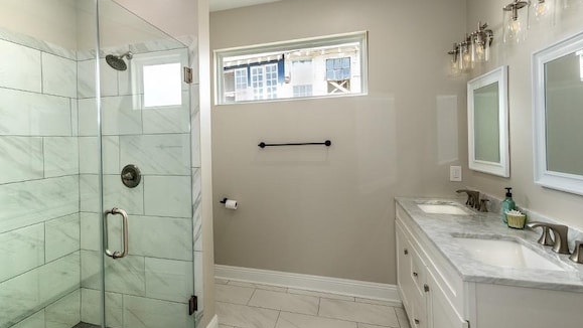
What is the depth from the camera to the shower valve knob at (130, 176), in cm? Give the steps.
Opposite edges: (130, 164), (130, 188)
Real span across the view ≈ 16.5 cm
Span in the image = 188 − 164 = 24 px
Focal length ≈ 260 px
Distance = focal length × real span / span in the image = 260 × 16.5 / 24 = 178.8 cm
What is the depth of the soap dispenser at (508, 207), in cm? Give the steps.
Opposite edges: (510, 187), (505, 223)
Real span across the view ≈ 21.0 cm
Span in the image = √((510 − 505)² + (223 − 187)²) = 36 px
Distance = focal length × real span / span in the image = 260 × 21.0 / 36 = 151.7 cm
